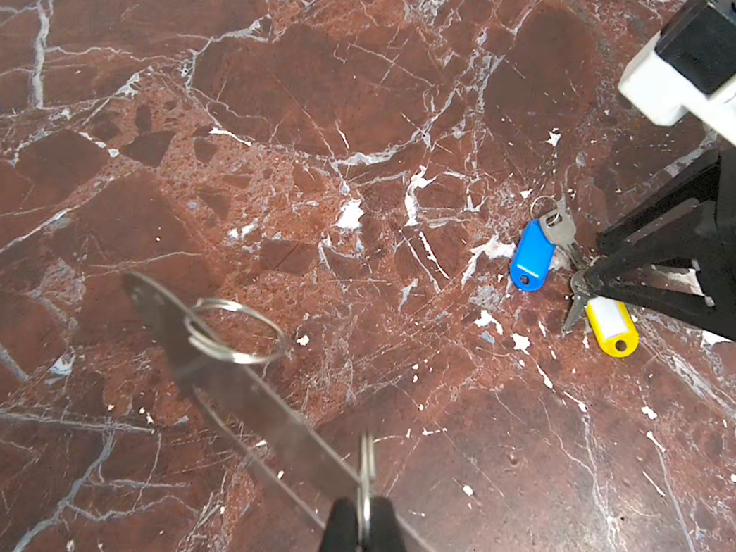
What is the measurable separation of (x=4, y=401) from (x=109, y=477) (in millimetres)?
65

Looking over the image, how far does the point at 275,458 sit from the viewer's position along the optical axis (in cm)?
24.7

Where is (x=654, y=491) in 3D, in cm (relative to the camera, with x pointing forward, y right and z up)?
(26.6, 15.7, -10.9)

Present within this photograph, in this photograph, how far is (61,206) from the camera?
10.69 inches

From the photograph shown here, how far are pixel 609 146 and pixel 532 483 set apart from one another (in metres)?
0.221

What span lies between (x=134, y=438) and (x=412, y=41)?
0.298 m

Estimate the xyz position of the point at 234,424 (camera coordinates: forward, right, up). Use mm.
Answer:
(249, -69, -71)

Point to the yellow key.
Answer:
(612,326)

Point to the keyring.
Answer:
(532, 256)

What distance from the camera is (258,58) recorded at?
320 millimetres

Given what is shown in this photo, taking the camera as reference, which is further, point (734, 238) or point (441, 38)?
point (441, 38)

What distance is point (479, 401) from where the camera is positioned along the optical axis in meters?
0.269

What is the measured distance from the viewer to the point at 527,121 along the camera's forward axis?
0.333 meters

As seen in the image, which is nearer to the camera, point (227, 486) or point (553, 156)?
point (227, 486)

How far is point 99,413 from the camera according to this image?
0.242m

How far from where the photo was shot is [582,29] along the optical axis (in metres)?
0.369

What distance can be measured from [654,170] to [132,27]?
1.227ft

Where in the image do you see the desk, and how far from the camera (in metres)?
(58, 127), 0.286 metres

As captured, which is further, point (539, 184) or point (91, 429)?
point (539, 184)

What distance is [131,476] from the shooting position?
9.28 inches
